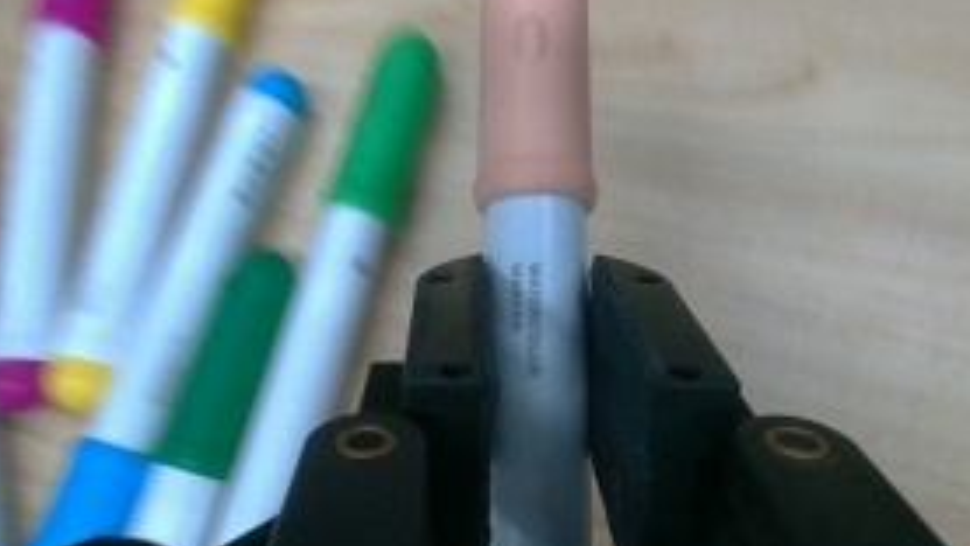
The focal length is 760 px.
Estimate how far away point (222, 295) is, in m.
0.158
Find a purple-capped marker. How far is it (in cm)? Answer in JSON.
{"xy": [68, 26], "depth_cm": 18.1}
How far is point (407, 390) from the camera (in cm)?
7.8
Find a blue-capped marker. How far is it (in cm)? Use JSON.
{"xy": [232, 194], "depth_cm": 16.5}
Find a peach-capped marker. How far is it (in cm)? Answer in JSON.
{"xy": [537, 183], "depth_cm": 10.5}
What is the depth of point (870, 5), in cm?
18.0
